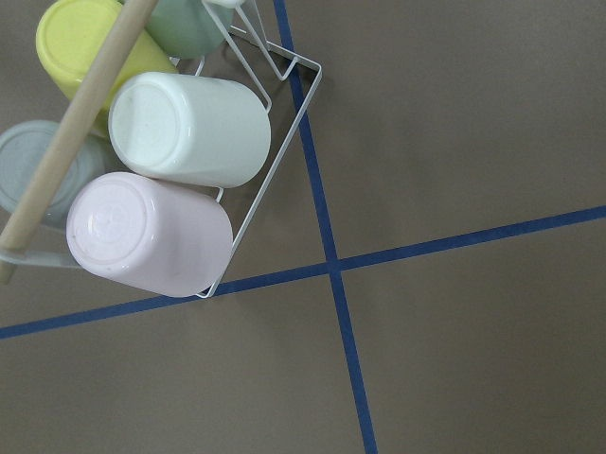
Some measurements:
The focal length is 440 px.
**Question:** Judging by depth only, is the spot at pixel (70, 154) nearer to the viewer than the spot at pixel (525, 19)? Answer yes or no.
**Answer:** yes

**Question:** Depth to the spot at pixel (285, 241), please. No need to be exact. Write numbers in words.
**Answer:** three hundred eighty-nine millimetres

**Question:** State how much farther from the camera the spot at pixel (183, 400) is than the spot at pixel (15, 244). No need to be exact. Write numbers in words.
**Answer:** one hundred sixty-two millimetres

